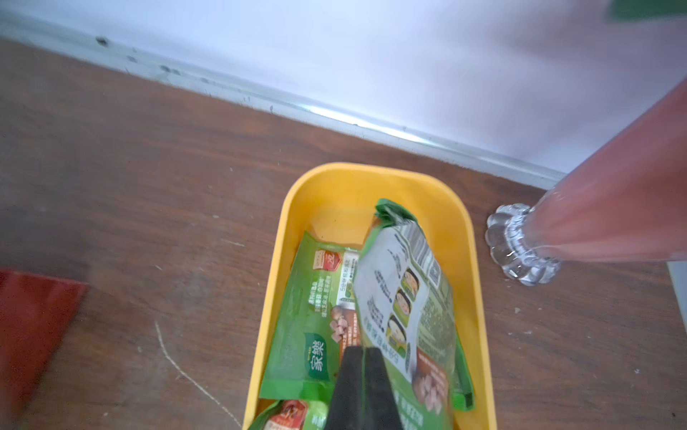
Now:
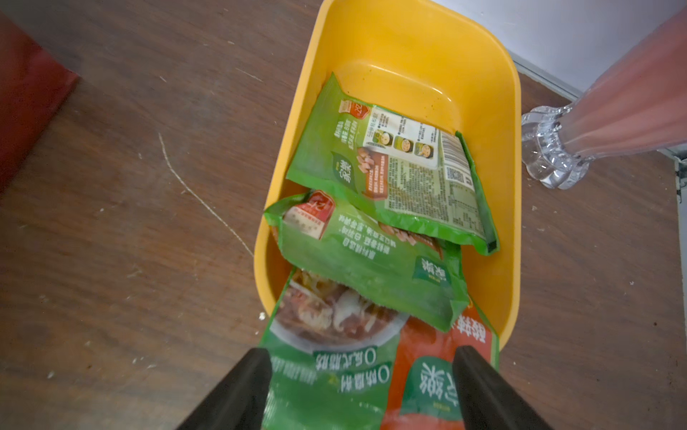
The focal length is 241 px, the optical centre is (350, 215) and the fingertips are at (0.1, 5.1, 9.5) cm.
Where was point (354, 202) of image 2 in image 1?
[325, 396]
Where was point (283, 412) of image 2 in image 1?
out of view
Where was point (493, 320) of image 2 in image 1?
out of view
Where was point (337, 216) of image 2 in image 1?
[310, 418]
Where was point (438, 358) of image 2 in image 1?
out of view
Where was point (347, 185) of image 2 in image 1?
[318, 376]
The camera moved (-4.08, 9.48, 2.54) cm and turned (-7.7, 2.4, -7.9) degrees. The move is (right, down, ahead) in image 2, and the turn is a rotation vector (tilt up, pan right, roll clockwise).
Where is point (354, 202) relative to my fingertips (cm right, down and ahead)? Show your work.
Match in image 1: (325, 396)
Lens distortion: small, but non-square pixels can throw off triangulation
Depth ~ 15.1 cm
Right of the camera = (x - centre x) * depth / focal length = (354 - 350) * 15.1 / 241 = 0.3 cm
Down from the camera = (y - centre y) * depth / focal length = (202 - 215) * 15.1 / 241 = -0.8 cm
From the fingertips = (right, down, depth) - fingertips = (0.3, -0.8, 15.1) - (0.1, 5.1, 9.5) = (0.2, -5.9, 5.6) cm
Would the fingertips close on that exact spot? no
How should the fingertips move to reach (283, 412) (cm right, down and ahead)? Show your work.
Match in image 1: out of view, so can't triangulate
Depth ~ 10.5 cm
Right of the camera ~ -2.9 cm
Down from the camera ~ 8.0 cm
From the fingertips = (right, down, depth) - fingertips = (-2.9, 8.0, 10.5) - (0.1, 5.1, 9.5) = (-3.0, 2.9, 1.0) cm
Would the fingertips close on that exact spot? no
